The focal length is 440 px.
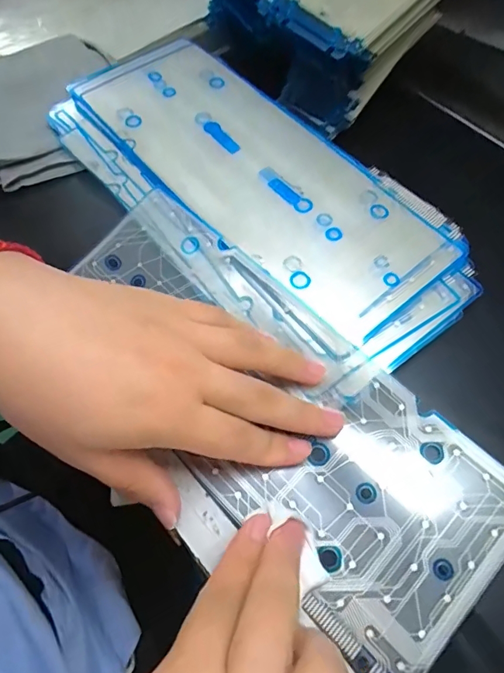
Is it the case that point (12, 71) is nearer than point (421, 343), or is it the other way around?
point (421, 343)

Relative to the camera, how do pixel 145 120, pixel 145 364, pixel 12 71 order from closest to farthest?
pixel 145 364, pixel 145 120, pixel 12 71

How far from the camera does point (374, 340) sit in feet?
0.799

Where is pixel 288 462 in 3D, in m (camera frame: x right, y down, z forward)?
(0.019, 0.064, 0.223)

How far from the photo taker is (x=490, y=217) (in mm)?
430

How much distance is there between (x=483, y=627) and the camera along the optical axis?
202 mm

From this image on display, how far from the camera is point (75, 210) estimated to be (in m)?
0.338

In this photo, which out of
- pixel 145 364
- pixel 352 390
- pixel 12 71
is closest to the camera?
pixel 145 364

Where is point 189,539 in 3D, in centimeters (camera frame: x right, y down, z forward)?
(-3.0, 9.8, 21.2)

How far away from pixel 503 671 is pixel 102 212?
1.194 ft

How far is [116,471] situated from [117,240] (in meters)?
0.153

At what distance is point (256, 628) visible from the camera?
15.9cm

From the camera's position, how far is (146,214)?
0.950 ft

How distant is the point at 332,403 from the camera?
0.782 feet

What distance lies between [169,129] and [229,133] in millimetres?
44

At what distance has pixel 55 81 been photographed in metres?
0.344

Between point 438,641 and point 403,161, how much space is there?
1.201 ft

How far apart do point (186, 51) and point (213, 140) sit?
0.358 ft

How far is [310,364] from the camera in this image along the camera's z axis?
23.1cm

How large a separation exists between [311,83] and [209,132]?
8.7 cm

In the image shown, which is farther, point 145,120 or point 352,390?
point 145,120

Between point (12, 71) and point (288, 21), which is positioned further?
point (12, 71)

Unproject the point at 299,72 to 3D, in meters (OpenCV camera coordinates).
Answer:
(0.037, -0.203, 0.339)
